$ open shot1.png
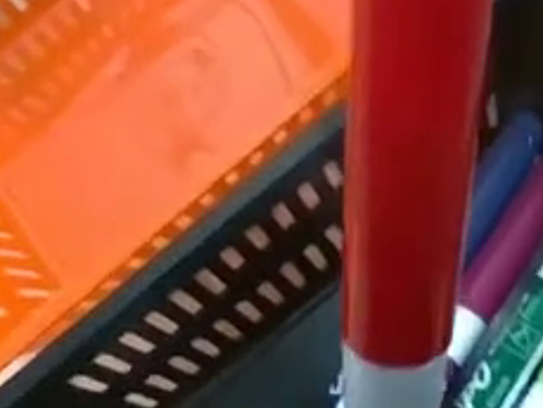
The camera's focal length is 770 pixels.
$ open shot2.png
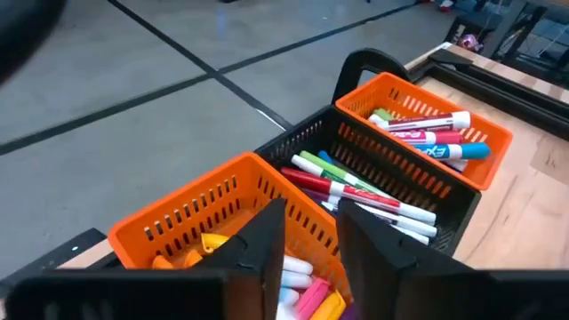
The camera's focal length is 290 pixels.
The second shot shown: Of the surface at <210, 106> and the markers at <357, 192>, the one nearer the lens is the markers at <357, 192>.
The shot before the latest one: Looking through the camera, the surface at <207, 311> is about 17 cm away.
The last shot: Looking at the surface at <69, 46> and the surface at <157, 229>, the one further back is the surface at <69, 46>.
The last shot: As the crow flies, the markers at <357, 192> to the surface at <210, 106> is 160 cm.
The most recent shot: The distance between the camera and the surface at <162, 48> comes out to 215 cm.
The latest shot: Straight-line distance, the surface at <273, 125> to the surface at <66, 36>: 177 cm.
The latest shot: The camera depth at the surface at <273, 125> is 168 cm.
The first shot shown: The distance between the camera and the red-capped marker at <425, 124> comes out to 6 cm.
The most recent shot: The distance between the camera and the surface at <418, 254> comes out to 6 cm.
